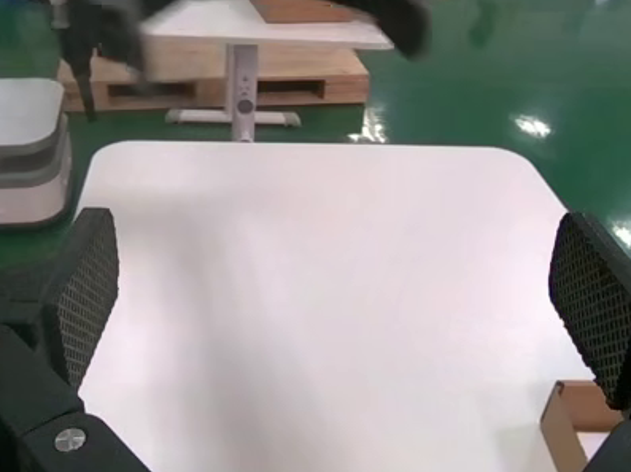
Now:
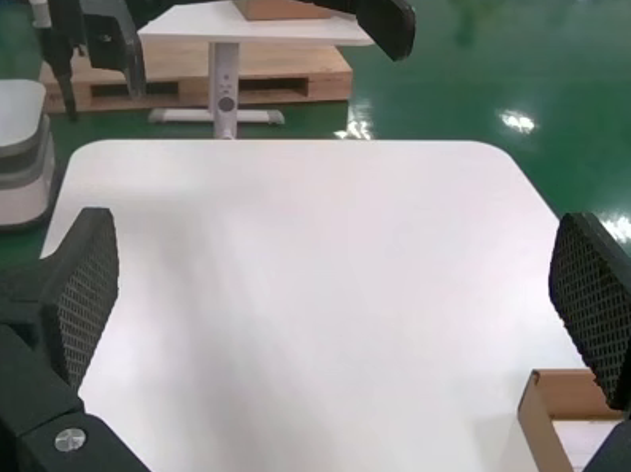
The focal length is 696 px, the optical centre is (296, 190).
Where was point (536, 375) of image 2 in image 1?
[560, 386]
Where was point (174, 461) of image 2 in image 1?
[179, 463]
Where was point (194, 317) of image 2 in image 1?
[210, 319]
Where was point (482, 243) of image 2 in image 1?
[498, 250]
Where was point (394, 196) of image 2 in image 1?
[410, 201]
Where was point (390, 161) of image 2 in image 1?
[405, 165]
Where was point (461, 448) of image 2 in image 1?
[475, 456]
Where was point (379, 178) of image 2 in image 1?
[395, 183]
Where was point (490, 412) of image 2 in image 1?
[511, 422]
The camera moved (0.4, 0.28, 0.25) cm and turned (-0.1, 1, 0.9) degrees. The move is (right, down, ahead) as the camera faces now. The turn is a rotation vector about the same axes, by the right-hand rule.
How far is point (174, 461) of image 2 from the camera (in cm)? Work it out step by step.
Match in image 1: (179, 463)
Lens distortion: small
Without the rotation = (179, 463) rotated by (0.1, -1, -0.9) degrees = (171, 464)
Parallax in x = 171 − 174 = -3 px, too small to triangulate
Estimated depth ≈ 52.6 cm
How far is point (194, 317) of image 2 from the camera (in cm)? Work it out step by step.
Match in image 1: (210, 319)
Lens distortion: small
Without the rotation = (210, 319) rotated by (0.1, -1, -0.9) degrees = (200, 319)
Parallax in x = 200 − 194 = 6 px, too small to triangulate
Estimated depth ≈ 65.5 cm
